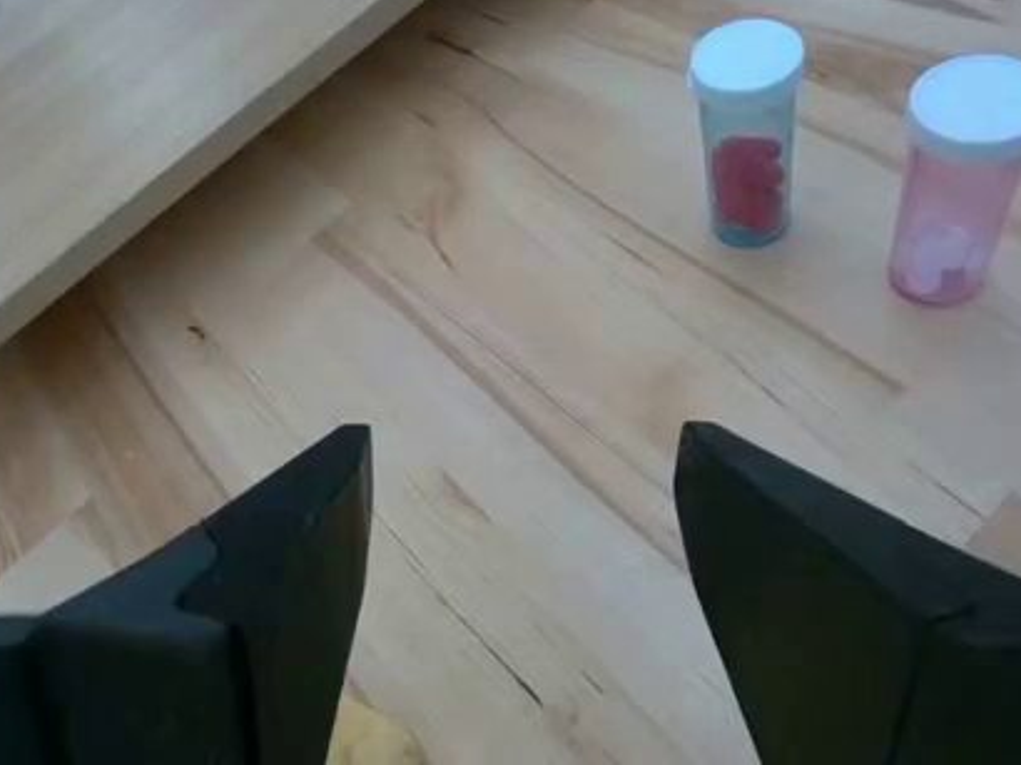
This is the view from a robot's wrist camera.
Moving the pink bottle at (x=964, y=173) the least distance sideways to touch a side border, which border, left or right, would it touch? Right
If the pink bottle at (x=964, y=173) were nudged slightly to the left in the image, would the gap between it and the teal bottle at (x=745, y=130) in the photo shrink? Yes
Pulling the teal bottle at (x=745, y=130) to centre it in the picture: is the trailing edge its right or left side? Right
